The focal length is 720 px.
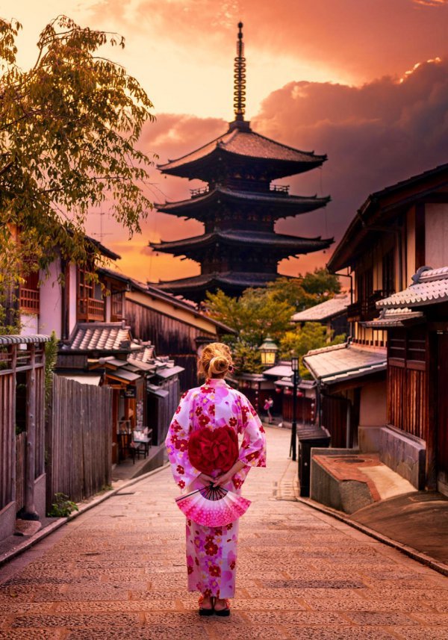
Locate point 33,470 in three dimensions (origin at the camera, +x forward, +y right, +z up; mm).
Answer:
(7926, -2105, -1656)

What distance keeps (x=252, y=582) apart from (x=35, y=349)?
12.8 ft

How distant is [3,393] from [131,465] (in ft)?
38.0

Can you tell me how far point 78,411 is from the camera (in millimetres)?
10648

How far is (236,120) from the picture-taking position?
56156 millimetres

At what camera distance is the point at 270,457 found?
23.7 m

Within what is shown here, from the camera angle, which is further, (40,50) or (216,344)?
(40,50)

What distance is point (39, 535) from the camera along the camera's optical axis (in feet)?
24.5

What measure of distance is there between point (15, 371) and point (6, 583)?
2.30 m

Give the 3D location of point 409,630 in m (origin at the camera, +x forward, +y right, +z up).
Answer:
(4.02, 1.04, -1.74)

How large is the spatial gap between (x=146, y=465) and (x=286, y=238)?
3413 centimetres

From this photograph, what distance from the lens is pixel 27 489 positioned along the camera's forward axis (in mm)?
7844

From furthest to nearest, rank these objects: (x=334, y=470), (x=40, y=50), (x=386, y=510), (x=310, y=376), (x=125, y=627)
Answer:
1. (x=310, y=376)
2. (x=334, y=470)
3. (x=386, y=510)
4. (x=40, y=50)
5. (x=125, y=627)

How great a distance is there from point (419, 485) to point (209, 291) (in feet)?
133

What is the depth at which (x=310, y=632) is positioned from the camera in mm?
3914

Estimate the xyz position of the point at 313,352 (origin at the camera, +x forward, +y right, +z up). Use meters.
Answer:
(27.05, 3.36, -1.21)

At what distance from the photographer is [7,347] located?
6.97 m

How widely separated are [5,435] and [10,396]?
0.37 meters

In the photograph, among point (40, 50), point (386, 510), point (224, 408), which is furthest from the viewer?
point (386, 510)

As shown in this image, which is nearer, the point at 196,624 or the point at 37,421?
the point at 196,624

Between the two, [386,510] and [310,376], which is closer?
[386,510]

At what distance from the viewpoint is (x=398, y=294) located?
10312 millimetres

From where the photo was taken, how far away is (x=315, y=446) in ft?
52.0
